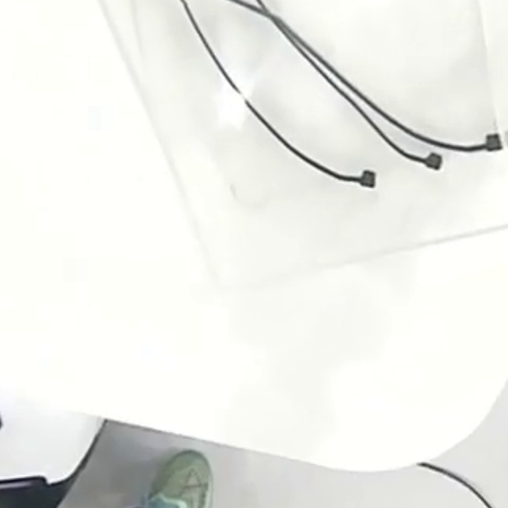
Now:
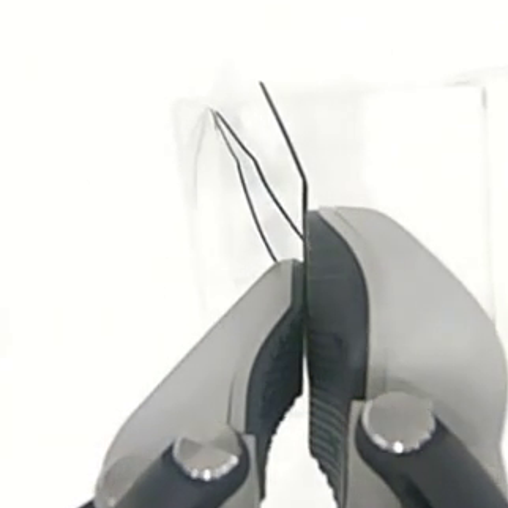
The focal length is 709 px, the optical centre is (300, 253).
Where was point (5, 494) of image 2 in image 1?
[36, 368]
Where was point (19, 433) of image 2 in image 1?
[31, 313]
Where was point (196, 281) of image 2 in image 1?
[166, 135]
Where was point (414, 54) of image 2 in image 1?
out of view
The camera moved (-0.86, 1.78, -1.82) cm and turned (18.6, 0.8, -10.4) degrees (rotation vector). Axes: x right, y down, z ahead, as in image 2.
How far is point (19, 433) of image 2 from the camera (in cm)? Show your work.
In image 1: (31, 313)
Lens distortion: small
Without the rotation = (31, 313) rotated by (-18.6, -0.8, 10.4) degrees = (-30, 503)
Disparity in y = 503 - 433 = 70 px
Pixels from centre = 503 - 253 = 250 px
Depth = (focal length * move down - pixels from centre * move ahead) / disparity = (709 * 1.78 - 250 * (-1.82)) / 70 = (1262.02 - (-455)) / 70 = 1717.02 / 70 = 24.5 cm
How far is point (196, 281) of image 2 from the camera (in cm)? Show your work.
In image 1: (166, 135)
Lens distortion: small
Without the rotation = (166, 135) rotated by (-18.6, -0.8, 10.4) degrees = (159, 343)
Disparity in y = 343 - 281 = 62 px
Pixels from centre = 343 - 253 = 90 px
Depth = (focal length * move down - pixels from centre * move ahead) / disparity = (709 * 1.78 - 90 * (-1.82)) / 62 = (1262.02 - (-163.8)) / 62 = 1425.82 / 62 = 23.0 cm
